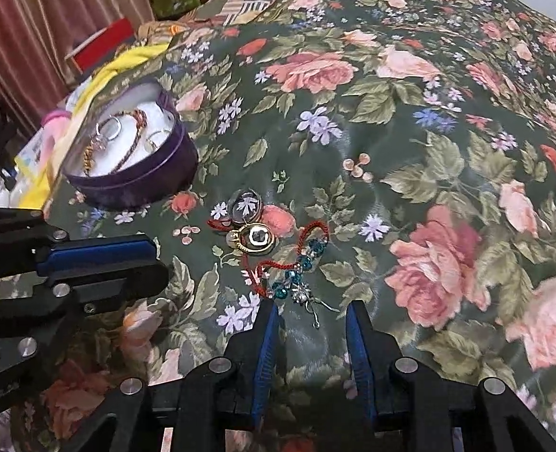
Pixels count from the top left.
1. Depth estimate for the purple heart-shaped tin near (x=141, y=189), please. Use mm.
174 millimetres, roughly.
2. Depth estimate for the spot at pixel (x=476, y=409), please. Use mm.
54 millimetres, roughly.
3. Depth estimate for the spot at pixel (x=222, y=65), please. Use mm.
242 millimetres, roughly.
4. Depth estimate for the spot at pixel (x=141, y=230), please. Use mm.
174 millimetres, roughly.
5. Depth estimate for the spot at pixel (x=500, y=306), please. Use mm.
102 millimetres, roughly.
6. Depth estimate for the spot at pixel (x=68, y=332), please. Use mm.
81 millimetres, roughly.
